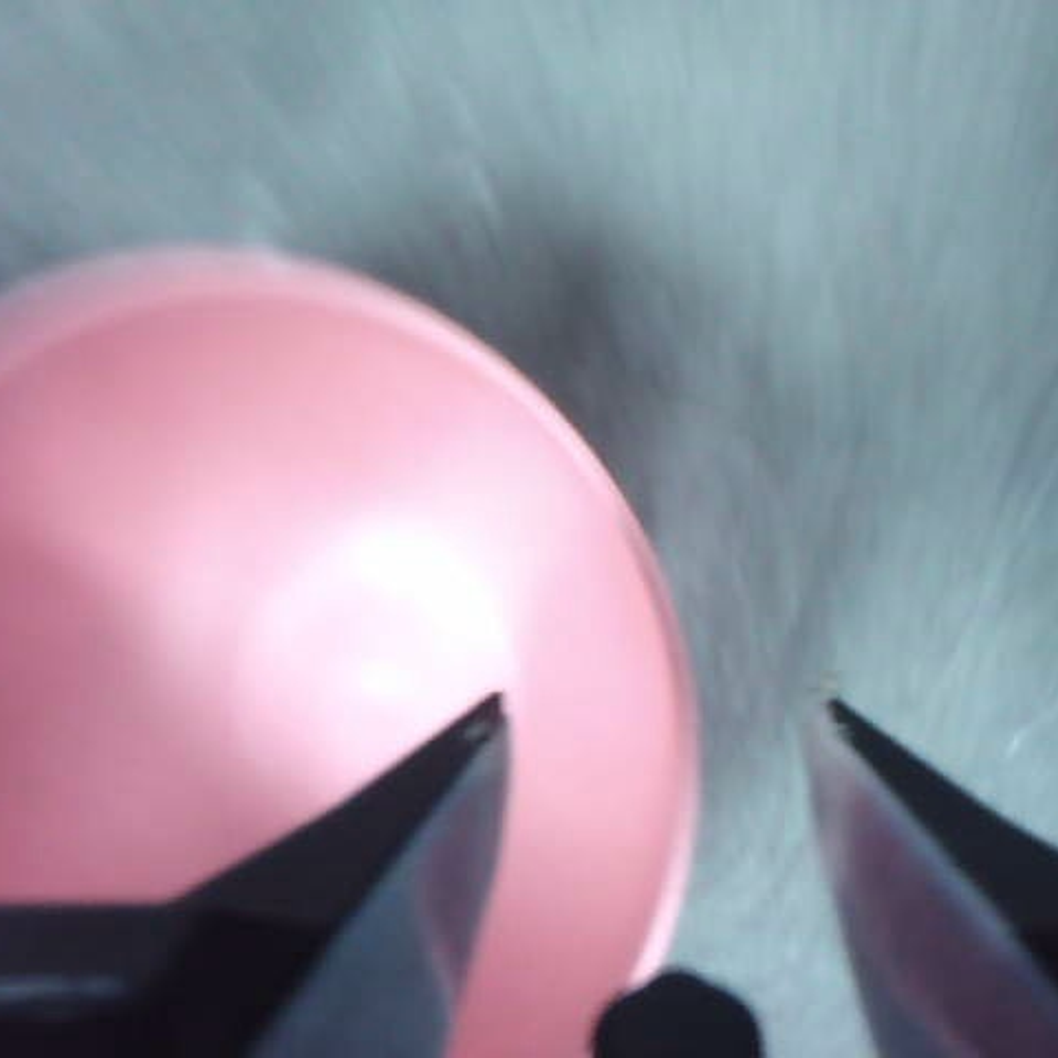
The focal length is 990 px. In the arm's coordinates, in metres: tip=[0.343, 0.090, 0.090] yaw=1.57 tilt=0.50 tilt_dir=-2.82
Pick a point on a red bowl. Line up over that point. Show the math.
Red bowl: at (263, 519)
Where the gripper would land: (686, 704)
Offset right in the picture ≈ -0.097 m
Offset up in the picture ≈ 0.034 m
Picture right, in the arm's axes = (cos(yaw), sin(yaw)) = (cos(1.57), sin(1.57)) = (0.001, 1.000)
Picture up, in the arm's axes = (-sin(yaw), cos(yaw)) = (-1.000, 0.001)
Move = offset right × picture right + offset up × picture up = -0.097 × (0.001, 1.000) + 0.034 × (-1.000, 0.001) = (-0.034, -0.097) m
Target = tip + move = (0.343, 0.090) + (-0.034, -0.097) = (0.309, -0.007) m
Length of the move = √((-0.034)² + (-0.097)²) = 0.103 m
Already lined up (within 0.02 m)? 0.103 ≥ 0.02, so no
